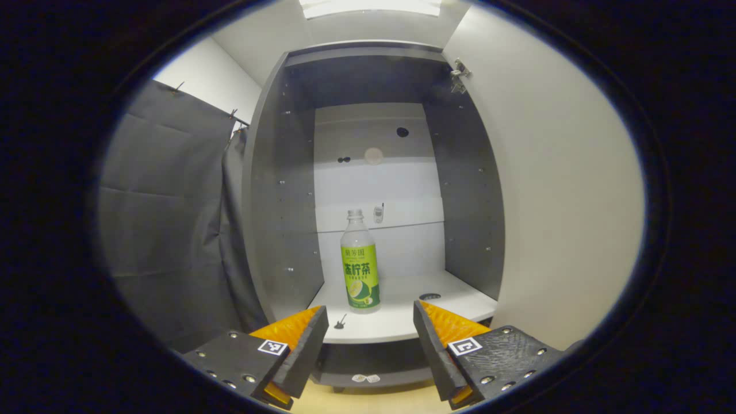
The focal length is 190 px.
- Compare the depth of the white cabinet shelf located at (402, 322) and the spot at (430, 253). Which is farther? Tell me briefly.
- Looks like the spot at (430, 253).
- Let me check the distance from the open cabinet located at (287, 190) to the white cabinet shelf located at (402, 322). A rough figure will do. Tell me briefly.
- It's about 0.35 metres.
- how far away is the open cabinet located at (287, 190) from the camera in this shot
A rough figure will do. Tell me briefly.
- The open cabinet located at (287, 190) sits about 0.33 metres away.
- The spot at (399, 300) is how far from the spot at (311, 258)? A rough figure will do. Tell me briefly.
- Looks like 0.24 metres.
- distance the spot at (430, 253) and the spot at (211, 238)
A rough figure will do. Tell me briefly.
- I'd say 1.01 metres.
